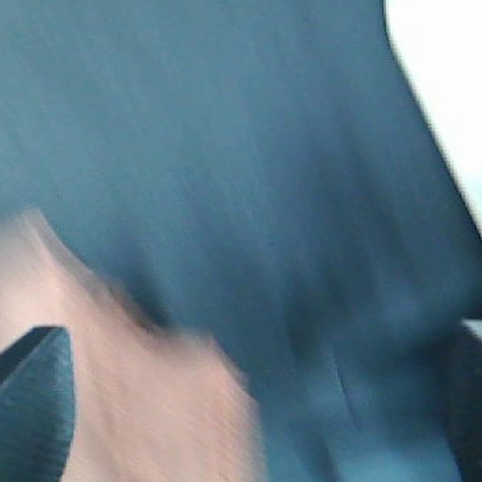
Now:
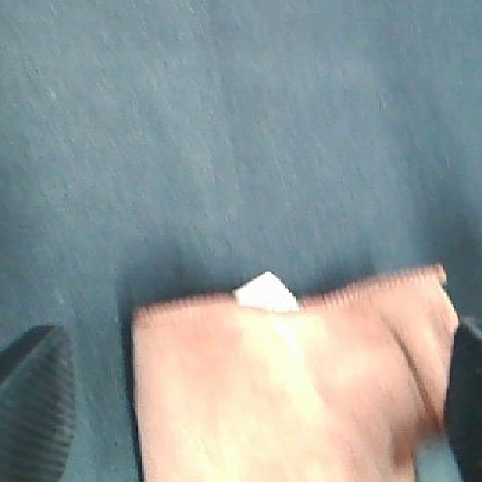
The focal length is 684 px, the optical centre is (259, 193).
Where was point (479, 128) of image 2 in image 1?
[226, 107]
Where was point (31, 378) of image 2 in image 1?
on the gripper
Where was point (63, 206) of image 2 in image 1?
out of view
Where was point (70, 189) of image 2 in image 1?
out of view
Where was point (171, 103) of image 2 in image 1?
out of view
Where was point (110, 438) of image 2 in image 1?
out of view
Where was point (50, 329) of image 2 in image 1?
on the gripper
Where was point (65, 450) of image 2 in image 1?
on the gripper
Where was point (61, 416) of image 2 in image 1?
on the gripper
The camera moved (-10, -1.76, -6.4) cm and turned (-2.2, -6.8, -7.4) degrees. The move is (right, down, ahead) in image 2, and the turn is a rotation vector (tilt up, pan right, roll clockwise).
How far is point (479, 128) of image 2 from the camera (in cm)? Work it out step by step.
In image 1: (226, 107)
Lens distortion: small
With the camera's turn undone = (226, 107) rotated by (2.2, 6.8, 7.4) degrees = (320, 82)
Shift in x = 320 - 479 = -159 px
Pixels from centre = 320 - 259 = 61 px
Depth = (focal length × move right - pixels from centre × move ahead) / shift = (684 × (-10) - 61 × (-6.4)) / (-159) = (-6840 - (-390.4)) / (-159) = -6449.6 / (-159) = 40.6 cm
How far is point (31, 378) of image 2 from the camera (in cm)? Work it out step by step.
In image 1: it moves with the camera, so can't triangulate
Depth by eye ≈ 9.9 cm
